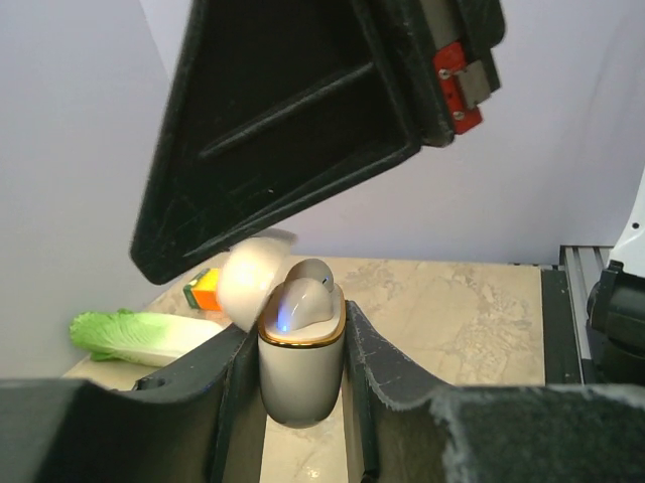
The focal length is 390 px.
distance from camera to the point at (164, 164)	9.6 cm
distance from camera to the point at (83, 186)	66.2 cm
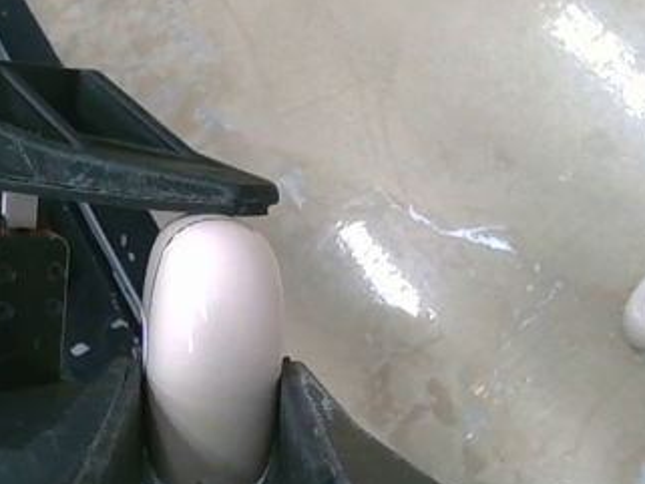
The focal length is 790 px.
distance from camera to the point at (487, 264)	31.5 cm
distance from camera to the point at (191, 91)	40.6 cm
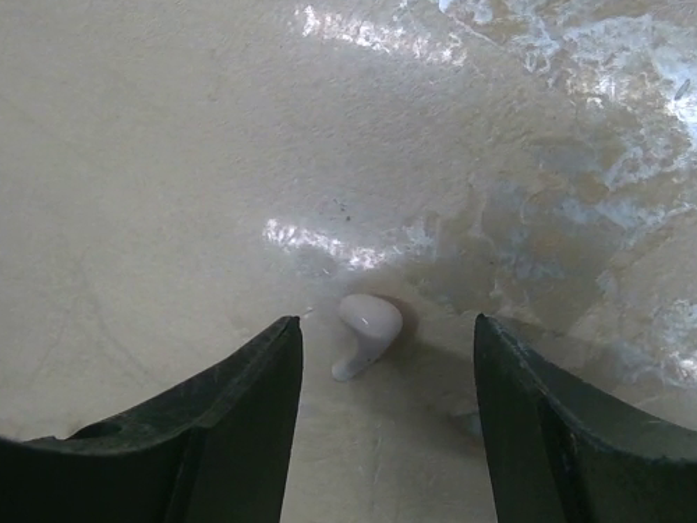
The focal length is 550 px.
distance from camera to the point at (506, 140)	14.0 cm
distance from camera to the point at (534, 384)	9.2 cm
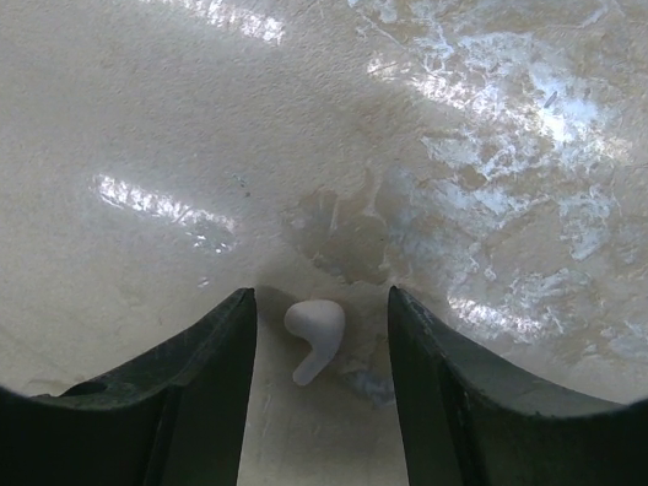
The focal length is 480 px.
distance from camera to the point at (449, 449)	7.4 cm
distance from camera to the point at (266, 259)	15.3 cm
